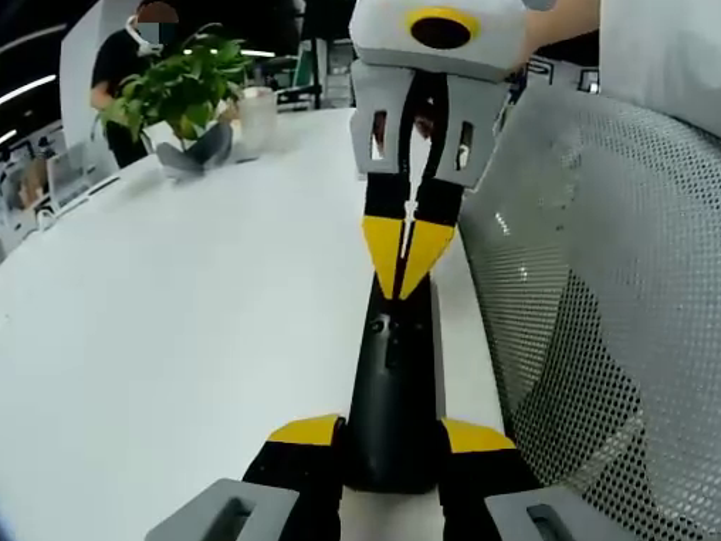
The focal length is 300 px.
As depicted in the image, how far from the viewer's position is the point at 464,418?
12.7cm

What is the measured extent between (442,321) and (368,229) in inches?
2.89

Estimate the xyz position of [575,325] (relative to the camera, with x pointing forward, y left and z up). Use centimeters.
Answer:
(12.5, -11.0, -2.9)

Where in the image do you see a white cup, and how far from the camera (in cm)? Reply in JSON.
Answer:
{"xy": [259, 119], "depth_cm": 52.1}

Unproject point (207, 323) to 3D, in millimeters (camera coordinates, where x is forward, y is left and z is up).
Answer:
(193, 110, -37)

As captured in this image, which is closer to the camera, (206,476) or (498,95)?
(206,476)

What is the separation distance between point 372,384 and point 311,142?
2.079 feet

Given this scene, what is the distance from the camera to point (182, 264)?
0.257m

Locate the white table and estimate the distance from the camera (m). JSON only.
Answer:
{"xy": [180, 330], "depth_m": 0.188}

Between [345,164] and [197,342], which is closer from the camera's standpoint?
[197,342]

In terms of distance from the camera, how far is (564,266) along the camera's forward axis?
146 mm

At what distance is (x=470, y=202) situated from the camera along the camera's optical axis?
27.6 cm

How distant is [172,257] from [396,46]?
11.06 inches

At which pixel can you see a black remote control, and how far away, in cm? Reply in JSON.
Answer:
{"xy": [393, 379], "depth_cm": 13.8}

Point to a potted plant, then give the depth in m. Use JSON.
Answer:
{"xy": [188, 88], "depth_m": 0.448}

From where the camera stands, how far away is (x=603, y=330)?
0.107m

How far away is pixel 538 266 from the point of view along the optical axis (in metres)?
0.167

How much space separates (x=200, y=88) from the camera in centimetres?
46.6

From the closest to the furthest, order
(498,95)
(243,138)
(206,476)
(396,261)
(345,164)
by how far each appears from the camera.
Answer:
(206,476) → (498,95) → (396,261) → (345,164) → (243,138)

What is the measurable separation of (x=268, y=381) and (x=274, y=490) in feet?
0.327

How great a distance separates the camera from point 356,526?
0.090m
